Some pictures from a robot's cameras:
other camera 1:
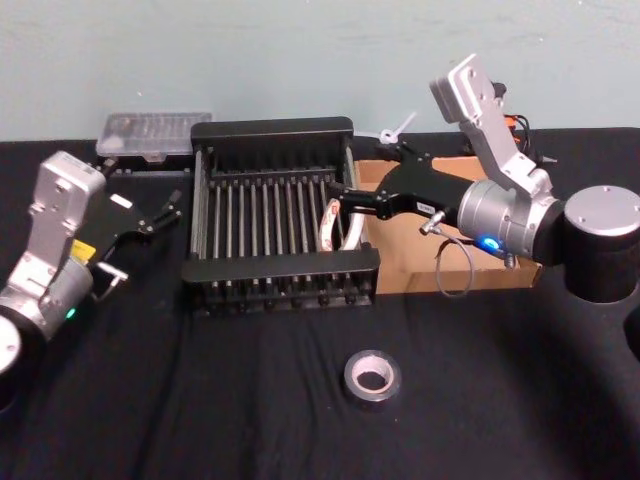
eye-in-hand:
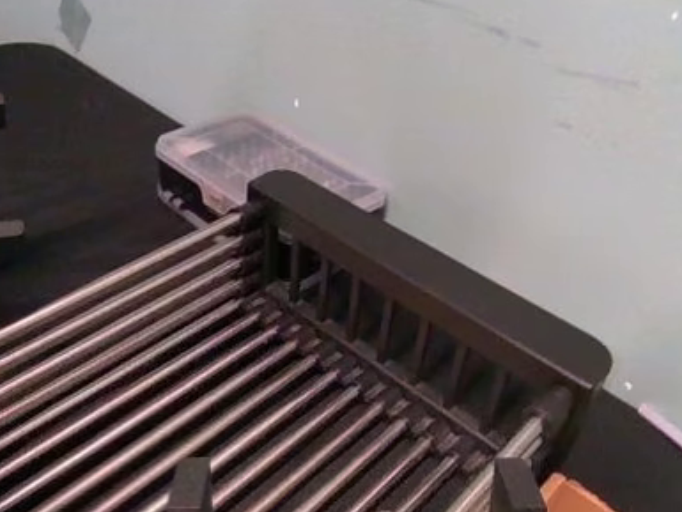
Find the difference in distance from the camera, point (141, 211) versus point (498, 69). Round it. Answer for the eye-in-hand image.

about 14 cm

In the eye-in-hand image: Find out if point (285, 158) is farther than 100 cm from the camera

no

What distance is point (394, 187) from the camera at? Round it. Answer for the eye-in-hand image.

about 48 cm

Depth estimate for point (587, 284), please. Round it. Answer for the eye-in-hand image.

about 40 cm

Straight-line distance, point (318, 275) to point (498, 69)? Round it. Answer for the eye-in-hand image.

about 16 cm

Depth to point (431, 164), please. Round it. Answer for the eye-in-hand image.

about 45 cm

